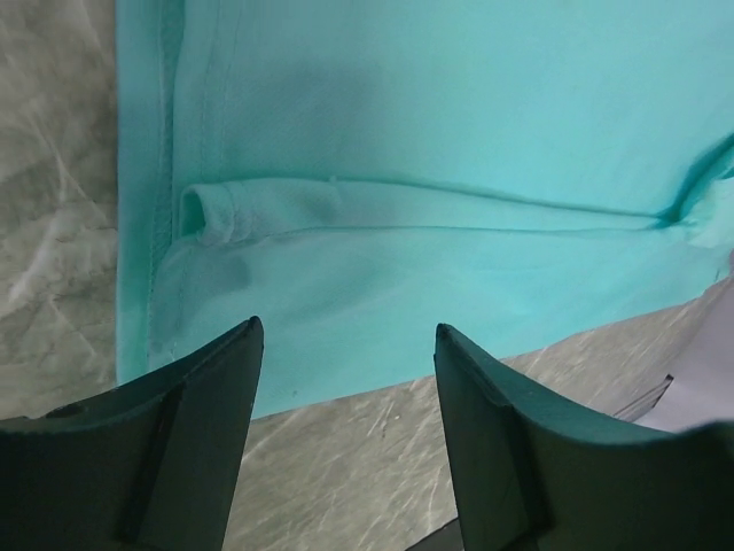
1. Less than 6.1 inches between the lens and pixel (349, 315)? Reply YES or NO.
NO
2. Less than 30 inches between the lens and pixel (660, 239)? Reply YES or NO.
YES
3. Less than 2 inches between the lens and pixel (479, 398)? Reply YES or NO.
NO
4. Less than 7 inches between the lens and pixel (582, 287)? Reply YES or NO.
NO
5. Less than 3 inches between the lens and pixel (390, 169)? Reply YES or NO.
NO
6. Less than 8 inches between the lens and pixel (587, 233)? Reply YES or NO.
NO
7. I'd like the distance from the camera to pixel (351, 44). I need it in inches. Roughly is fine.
~6 inches
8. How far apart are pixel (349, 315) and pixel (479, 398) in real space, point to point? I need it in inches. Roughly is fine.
~5 inches
